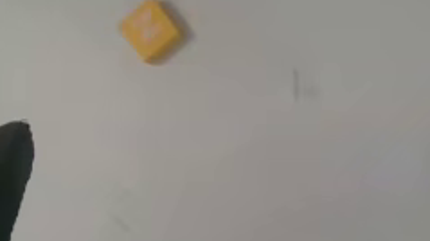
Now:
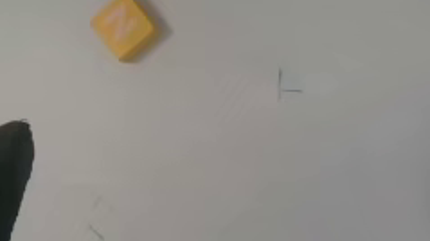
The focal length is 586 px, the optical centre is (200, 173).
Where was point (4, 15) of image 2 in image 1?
[36, 19]
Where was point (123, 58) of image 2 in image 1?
[148, 60]
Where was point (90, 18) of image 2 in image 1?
[117, 23]
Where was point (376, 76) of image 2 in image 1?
[388, 79]
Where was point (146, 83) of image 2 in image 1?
[169, 84]
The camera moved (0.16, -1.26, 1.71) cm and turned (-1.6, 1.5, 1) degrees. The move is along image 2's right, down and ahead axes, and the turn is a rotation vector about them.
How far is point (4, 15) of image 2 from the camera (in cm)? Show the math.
In image 1: (36, 19)
Lens distortion: small
With the camera's turn undone = (36, 19) rotated by (1.6, -1.5, -1) degrees = (15, 3)
Shift in y = 3 - 15 = -12 px
Pixels from centre = 3 - 173 = -170 px
Depth = (focal length · move down - pixels from centre · move ahead) / shift = (586 · (-1.26) - (-170) · 1.71) / (-12) = (-738.36 - (-290.7)) / (-12) = -447.66 / (-12) = 37.3 cm
